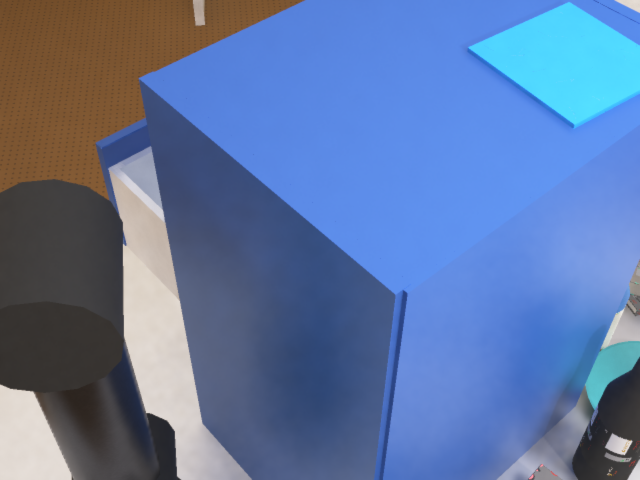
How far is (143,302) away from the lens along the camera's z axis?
1.098 metres

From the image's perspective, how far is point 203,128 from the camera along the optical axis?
58.2 centimetres

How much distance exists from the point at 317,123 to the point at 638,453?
52.0 cm

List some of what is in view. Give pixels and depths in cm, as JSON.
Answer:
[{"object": "tile", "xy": [565, 63], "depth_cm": 62.9}]

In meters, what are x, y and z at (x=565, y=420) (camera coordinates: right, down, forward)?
(0.283, 0.208, 0.987)

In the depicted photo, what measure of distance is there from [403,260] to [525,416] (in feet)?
1.380

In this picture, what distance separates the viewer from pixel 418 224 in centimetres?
52.4

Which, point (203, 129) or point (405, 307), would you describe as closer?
point (405, 307)

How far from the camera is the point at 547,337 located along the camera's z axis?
74.4cm

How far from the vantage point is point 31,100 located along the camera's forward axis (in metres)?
2.741

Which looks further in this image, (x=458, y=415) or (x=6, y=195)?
(x=458, y=415)

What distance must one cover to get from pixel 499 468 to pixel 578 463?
0.089m

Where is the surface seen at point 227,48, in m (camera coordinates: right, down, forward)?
(-0.070, -0.144, 0.645)

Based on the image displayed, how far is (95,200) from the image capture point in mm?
588

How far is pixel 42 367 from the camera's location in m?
0.557

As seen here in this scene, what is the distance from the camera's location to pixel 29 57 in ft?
9.496

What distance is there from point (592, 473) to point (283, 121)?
55.8cm

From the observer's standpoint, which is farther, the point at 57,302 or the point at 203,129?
the point at 203,129
